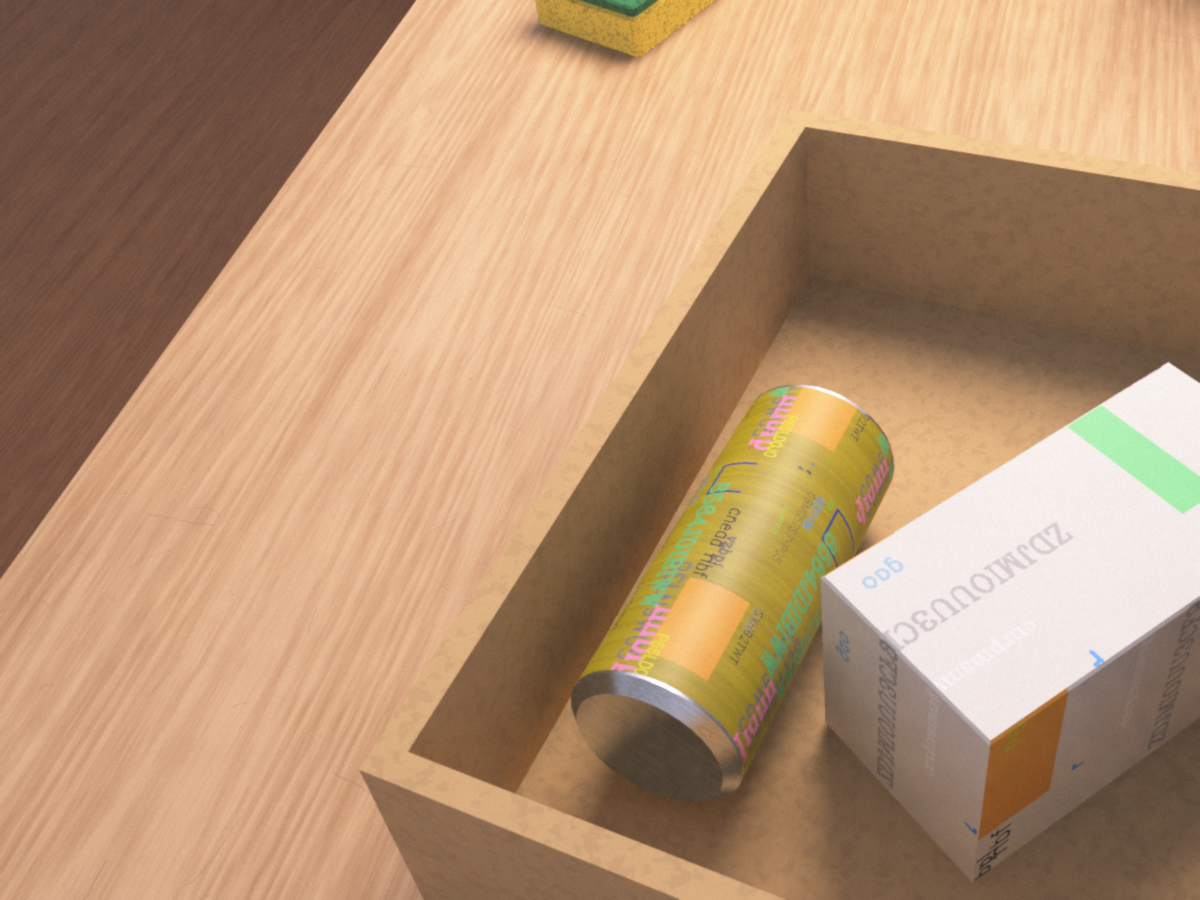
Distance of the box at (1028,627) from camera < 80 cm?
yep
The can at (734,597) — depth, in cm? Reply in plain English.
Close to 39.2 cm.
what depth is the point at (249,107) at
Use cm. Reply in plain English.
It's 193.9 cm away.
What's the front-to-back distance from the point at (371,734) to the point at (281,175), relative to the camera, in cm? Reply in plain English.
It's 136.5 cm farther away.
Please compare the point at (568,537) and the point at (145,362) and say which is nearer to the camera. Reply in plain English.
The closer one is the point at (568,537).
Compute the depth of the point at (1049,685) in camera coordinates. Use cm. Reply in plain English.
About 34.2 cm.
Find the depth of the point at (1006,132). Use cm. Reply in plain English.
Roughly 62.1 cm.
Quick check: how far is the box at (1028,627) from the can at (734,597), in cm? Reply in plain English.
approx 8.0 cm
